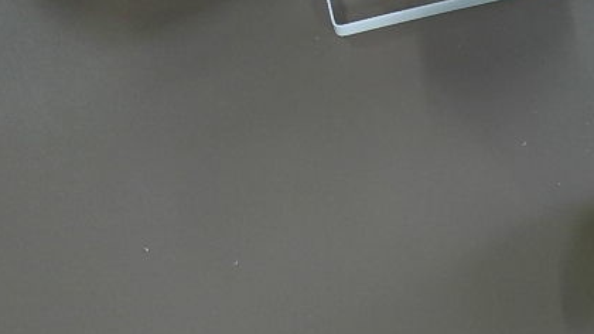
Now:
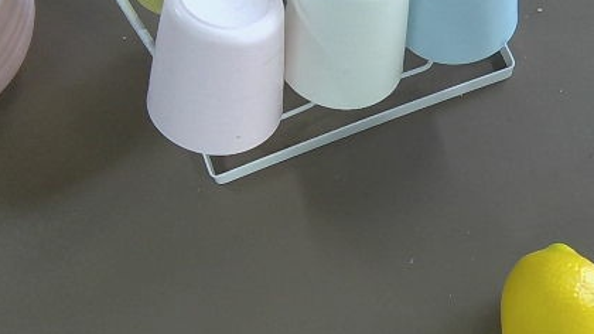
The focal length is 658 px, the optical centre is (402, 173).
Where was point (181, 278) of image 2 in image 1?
[292, 123]
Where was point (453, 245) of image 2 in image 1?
[569, 134]
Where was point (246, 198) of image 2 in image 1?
[364, 54]
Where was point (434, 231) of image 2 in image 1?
[552, 116]
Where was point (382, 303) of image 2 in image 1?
[489, 180]
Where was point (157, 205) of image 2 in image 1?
[275, 48]
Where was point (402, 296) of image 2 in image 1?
[510, 176]
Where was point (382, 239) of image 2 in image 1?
[497, 117]
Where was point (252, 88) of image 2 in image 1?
out of view
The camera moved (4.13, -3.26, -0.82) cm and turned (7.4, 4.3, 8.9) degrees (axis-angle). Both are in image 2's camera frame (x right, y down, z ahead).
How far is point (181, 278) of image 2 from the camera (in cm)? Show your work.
Same point in image 1: (292, 123)
Lens distortion: small
Without the rotation = (292, 123) rotated by (-7.4, -4.3, -8.9) degrees = (241, 229)
Disparity in x = 241 - 181 = 60 px
Pixels from centre = 241 - 402 = -161 px
Depth = (focal length * move right - pixels from centre * move ahead) / disparity = (658 * 4.13 - (-161) * (-0.82)) / 60 = (2717.54 - 132.02) / 60 = 2585.52 / 60 = 43.1 cm
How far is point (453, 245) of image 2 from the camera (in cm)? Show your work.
Same point in image 1: (569, 134)
Lens distortion: small
Without the rotation = (569, 134) rotated by (-7.4, -4.3, -8.9) degrees = (516, 198)
Disparity in x = 516 - 453 = 63 px
Pixels from centre = 516 - 402 = 114 px
Depth = (focal length * move right - pixels from centre * move ahead) / disparity = (658 * 4.13 - 114 * (-0.82)) / 63 = (2717.54 - (-93.48)) / 63 = 2811.02 / 63 = 44.6 cm
